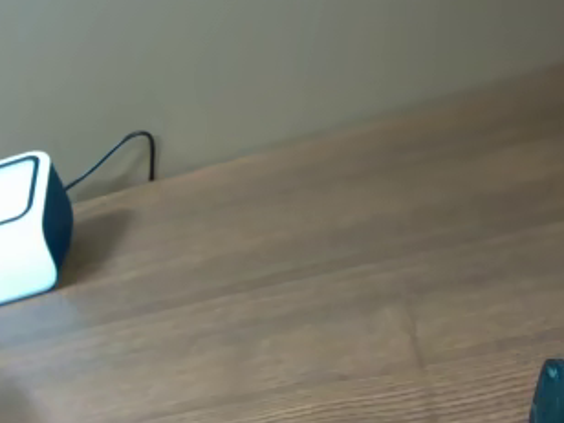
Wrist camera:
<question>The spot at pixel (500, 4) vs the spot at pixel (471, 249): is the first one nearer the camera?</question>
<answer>No</answer>
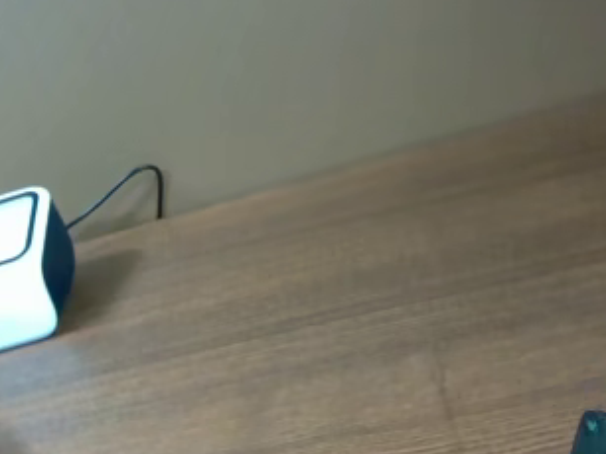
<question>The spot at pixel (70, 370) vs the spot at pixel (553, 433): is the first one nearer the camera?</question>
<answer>No</answer>
